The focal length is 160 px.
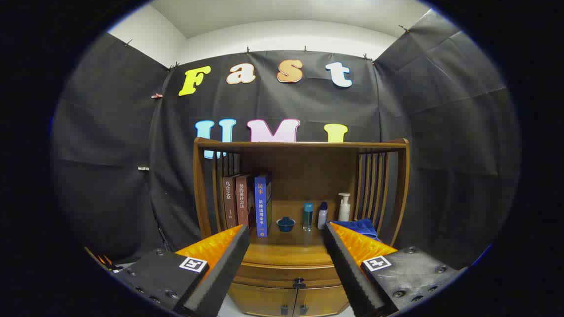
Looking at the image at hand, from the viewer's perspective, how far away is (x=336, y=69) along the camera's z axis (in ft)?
3.753

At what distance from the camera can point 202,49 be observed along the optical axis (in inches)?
48.71

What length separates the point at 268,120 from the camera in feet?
3.546

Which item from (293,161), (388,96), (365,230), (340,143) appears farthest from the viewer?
(388,96)

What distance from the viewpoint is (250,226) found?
0.555 meters

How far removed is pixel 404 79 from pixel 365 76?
41.0 cm

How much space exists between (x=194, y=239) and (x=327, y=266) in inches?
45.98

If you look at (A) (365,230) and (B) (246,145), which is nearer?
(B) (246,145)

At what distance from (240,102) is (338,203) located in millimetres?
1001

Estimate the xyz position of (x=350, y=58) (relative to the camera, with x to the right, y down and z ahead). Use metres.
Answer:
(0.648, -1.117, 1.177)

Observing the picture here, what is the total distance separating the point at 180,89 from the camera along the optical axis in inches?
43.84

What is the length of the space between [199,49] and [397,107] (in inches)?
81.61

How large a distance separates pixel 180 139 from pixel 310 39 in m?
1.666

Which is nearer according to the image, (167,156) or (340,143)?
(340,143)

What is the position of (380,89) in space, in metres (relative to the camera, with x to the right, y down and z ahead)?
(0.851, -0.694, 1.102)

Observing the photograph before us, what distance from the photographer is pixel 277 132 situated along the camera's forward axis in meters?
1.065

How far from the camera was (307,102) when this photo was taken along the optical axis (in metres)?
1.095

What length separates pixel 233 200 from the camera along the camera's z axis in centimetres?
51.3

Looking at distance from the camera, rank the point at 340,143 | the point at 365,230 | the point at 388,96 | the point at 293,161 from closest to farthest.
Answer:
the point at 340,143
the point at 365,230
the point at 293,161
the point at 388,96

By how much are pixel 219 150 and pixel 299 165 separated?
35.5 cm

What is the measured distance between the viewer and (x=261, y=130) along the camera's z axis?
3.510 feet

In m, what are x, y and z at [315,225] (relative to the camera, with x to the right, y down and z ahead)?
(0.145, 0.337, 0.649)

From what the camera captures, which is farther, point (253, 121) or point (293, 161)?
point (253, 121)
